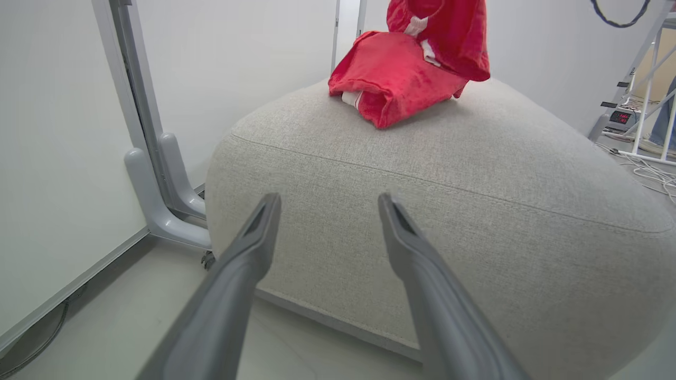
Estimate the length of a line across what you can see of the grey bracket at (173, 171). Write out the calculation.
Physical span ≈ 18.7 cm
Endpoints: (159, 138), (193, 215)
Span in pixels = √((193 − 159)² + (215 − 138)²) = 84 px
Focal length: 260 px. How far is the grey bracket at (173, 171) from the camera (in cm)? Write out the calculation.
Distance = focal length × physical span / span in pixels = 260 × 18.7 / 84 = 57.9 cm
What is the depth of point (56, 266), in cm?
37.2
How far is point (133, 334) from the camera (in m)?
0.415
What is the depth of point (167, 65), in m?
0.490
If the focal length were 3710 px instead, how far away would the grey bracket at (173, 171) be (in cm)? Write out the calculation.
Distance = focal length × physical span / span in pixels = 3710 × 18.7 / 84 = 825.9 cm
